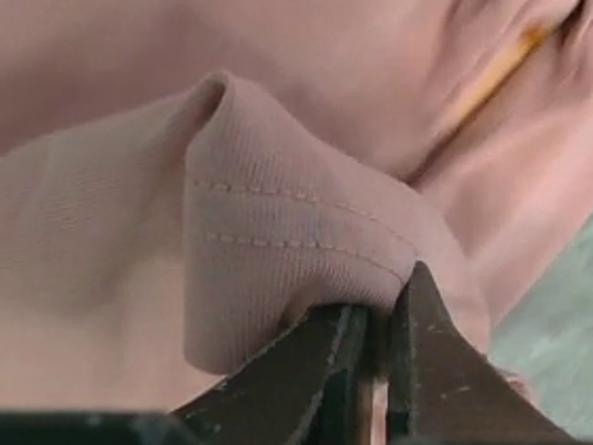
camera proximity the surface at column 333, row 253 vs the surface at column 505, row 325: the surface at column 333, row 253
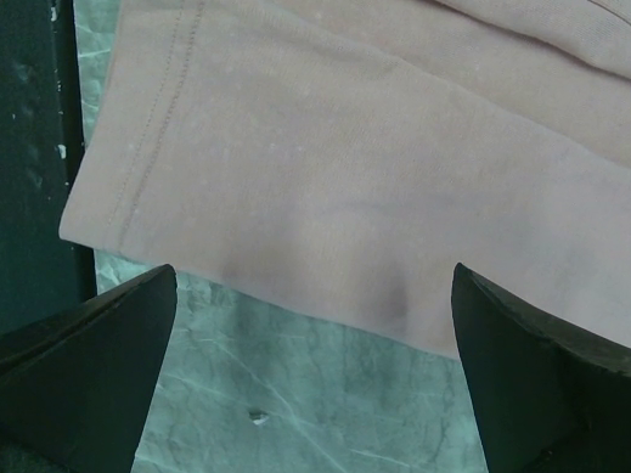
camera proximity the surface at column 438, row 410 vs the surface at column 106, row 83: the surface at column 106, row 83
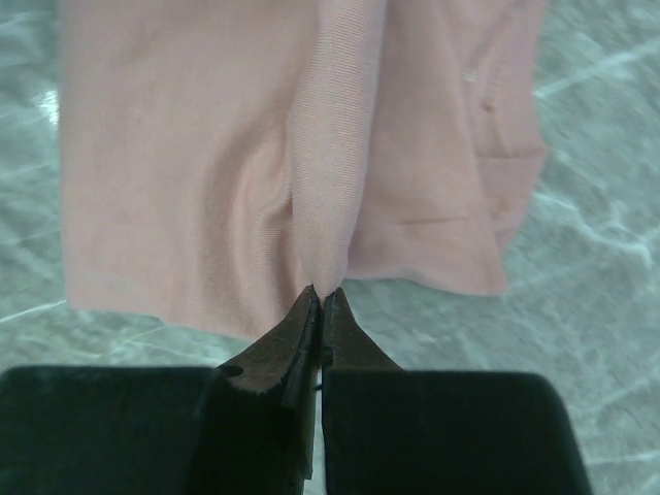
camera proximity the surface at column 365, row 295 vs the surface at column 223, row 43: the surface at column 223, row 43
